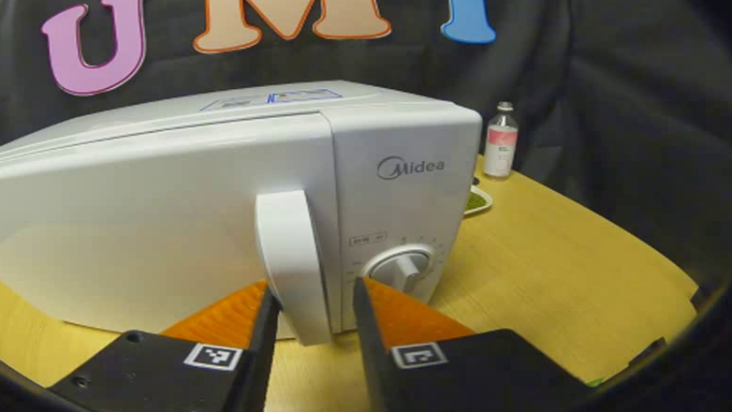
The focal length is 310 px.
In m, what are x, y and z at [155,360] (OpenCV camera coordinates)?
(-0.058, 0.055, 0.061)

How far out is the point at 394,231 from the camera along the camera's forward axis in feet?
0.509

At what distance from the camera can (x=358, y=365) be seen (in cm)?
21.7

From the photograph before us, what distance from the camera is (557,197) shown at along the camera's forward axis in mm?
460

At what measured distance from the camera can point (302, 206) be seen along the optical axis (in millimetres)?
120

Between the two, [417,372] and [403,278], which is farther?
[403,278]

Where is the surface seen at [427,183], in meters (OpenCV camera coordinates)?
(0.030, -0.012, 0.144)

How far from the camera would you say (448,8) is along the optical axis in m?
0.465

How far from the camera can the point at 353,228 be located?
0.147 meters

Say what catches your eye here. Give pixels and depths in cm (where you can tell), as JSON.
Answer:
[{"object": "food", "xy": [477, 201], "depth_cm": 43.6}, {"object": "handle", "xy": [290, 264], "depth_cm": 11.4}, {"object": "small clear bottle", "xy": [501, 153]}, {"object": "round knob", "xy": [401, 268], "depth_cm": 16.1}, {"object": "microwave", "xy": [167, 206], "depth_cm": 11.3}, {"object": "table", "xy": [560, 253], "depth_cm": 32.9}]

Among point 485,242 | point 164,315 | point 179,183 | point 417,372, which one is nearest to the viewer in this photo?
point 417,372

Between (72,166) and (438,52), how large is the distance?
0.611m

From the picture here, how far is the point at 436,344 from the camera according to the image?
83 mm

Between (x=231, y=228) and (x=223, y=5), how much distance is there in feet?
1.604

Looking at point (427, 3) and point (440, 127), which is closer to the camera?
point (440, 127)

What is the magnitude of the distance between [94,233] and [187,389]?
11.9 centimetres

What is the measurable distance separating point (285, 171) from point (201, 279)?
0.088 meters

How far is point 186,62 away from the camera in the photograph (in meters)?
0.396
